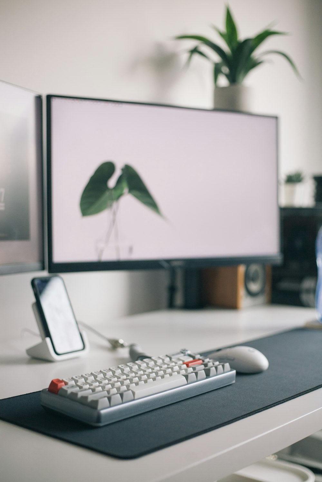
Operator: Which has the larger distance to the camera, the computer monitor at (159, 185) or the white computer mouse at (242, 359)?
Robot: computer monitor
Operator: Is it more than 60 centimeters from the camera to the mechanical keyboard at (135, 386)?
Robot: Yes.
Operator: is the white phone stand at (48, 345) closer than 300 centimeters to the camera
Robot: Yes.
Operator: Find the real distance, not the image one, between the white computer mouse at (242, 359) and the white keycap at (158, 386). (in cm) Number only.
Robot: 20
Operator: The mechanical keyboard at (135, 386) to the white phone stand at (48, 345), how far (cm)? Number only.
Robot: 30
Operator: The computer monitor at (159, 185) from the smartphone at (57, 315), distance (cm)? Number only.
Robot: 38
